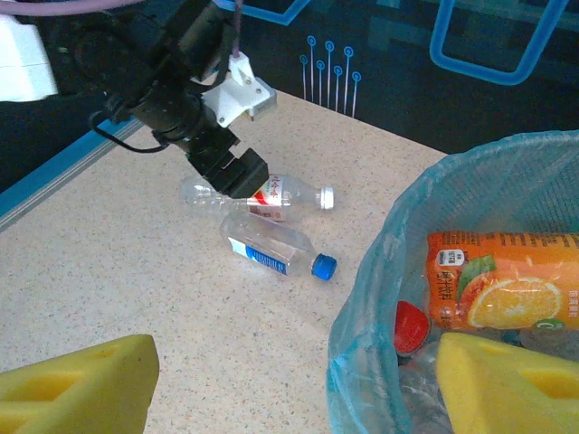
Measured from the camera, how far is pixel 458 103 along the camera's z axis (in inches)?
20.56

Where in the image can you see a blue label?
[267, 259]

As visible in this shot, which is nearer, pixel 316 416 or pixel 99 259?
pixel 316 416

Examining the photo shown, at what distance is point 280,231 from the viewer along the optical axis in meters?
0.47

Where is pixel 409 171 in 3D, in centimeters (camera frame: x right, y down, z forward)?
(19.4, -8.1, 57.9)

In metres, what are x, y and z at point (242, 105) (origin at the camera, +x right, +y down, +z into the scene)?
(-0.053, -0.127, 0.388)

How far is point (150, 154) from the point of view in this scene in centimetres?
65.6

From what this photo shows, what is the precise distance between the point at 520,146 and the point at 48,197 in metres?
0.70

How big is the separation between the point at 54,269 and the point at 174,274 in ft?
0.62

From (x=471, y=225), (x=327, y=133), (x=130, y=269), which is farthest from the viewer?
(x=327, y=133)

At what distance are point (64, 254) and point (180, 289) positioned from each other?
0.21 metres

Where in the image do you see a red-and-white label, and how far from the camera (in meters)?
[278, 191], 0.497 meters

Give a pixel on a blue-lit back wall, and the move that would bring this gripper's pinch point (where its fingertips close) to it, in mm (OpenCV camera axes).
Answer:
(407,54), offset (170, -279, 424)

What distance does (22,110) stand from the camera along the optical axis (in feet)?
2.01

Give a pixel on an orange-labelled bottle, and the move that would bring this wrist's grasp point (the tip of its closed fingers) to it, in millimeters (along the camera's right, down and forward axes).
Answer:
(502, 291), offset (121, 7, 111)

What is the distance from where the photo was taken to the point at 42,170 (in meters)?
0.68

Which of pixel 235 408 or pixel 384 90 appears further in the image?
pixel 384 90

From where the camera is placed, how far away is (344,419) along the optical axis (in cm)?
15.6

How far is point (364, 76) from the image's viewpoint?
58.8cm

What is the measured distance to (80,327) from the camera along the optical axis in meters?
0.47

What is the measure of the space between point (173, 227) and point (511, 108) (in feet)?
1.70
